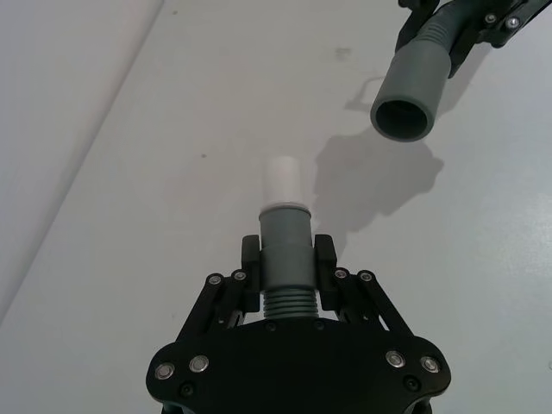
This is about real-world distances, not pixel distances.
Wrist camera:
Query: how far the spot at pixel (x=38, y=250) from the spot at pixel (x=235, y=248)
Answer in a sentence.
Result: The straight-line distance between the spot at pixel (x=38, y=250) and the spot at pixel (x=235, y=248) is 186 mm.
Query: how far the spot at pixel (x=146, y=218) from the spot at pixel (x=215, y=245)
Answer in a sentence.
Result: The straight-line distance between the spot at pixel (x=146, y=218) and the spot at pixel (x=215, y=245) is 74 mm.
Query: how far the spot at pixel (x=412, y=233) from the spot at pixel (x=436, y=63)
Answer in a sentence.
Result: The straight-line distance between the spot at pixel (x=412, y=233) and the spot at pixel (x=436, y=63) is 138 mm.
